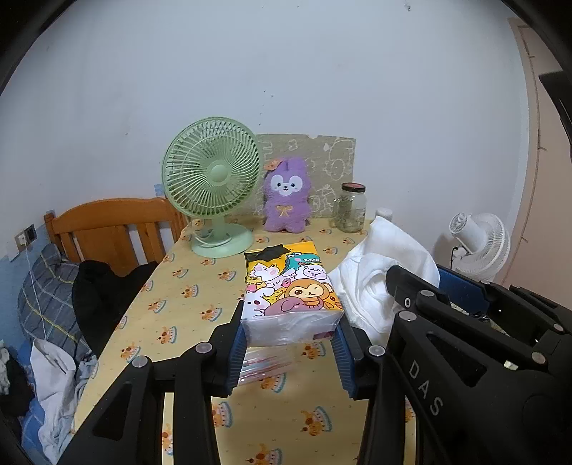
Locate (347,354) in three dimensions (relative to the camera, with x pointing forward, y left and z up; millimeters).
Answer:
(73, -22, -38)

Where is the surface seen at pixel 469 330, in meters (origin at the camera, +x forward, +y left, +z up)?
(0.054, -0.064, -0.028)

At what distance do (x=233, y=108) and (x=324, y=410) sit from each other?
74.2 cm

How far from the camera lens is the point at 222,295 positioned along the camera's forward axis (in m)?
0.402

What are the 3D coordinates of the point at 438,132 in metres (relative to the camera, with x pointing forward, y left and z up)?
(0.588, -0.556, 0.434)

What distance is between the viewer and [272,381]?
0.827ft

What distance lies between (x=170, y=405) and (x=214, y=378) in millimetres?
242

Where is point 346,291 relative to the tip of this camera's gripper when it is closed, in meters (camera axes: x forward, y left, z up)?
(-0.006, -0.034, 0.011)

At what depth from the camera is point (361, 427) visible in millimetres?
187

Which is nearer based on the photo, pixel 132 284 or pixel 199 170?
pixel 199 170

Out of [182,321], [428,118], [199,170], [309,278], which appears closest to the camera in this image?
[309,278]

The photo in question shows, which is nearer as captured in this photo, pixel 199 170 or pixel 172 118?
pixel 199 170

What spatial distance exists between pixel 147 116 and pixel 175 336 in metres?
0.694

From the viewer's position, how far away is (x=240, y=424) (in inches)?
7.69

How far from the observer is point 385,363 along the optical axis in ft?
0.204

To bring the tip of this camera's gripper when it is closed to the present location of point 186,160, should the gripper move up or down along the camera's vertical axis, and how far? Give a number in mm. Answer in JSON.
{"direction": "up", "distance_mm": 205}

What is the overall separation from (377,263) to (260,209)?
2.071ft

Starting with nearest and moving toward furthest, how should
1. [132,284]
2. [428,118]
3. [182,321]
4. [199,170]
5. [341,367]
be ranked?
1. [341,367]
2. [182,321]
3. [199,170]
4. [428,118]
5. [132,284]

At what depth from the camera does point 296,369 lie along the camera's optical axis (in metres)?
0.271

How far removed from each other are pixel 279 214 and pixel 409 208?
0.500 m

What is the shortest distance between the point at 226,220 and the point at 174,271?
292 millimetres

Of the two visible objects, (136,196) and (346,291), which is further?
(136,196)

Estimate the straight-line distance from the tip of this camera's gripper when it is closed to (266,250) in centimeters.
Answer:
4.1

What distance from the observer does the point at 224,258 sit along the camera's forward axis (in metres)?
0.517

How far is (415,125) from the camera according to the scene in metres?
0.582

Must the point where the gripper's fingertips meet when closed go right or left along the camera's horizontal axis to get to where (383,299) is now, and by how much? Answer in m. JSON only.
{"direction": "right", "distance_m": 0.055}

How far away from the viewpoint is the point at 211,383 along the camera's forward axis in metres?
0.063
